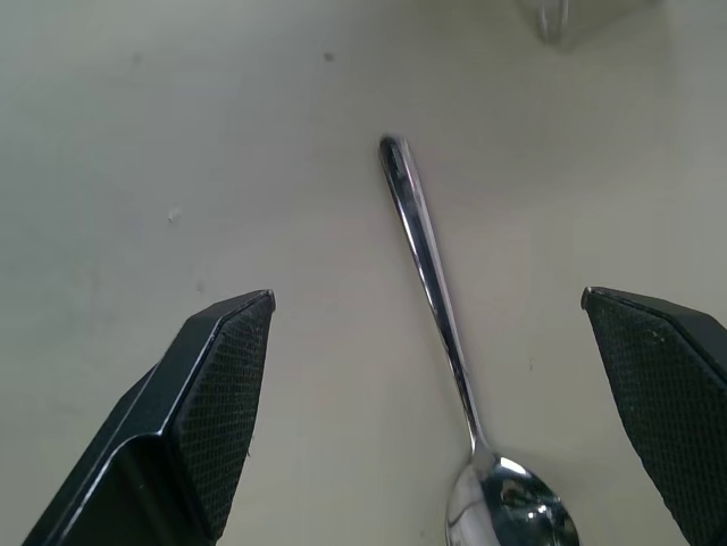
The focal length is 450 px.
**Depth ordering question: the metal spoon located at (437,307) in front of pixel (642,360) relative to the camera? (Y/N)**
N

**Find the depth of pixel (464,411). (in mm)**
156 millimeters

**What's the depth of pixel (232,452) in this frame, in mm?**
75 millimeters

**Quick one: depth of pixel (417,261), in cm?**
16.7 centimeters

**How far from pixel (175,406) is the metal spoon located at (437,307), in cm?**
11.6 centimeters

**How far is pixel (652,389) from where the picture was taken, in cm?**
7.8 centimeters

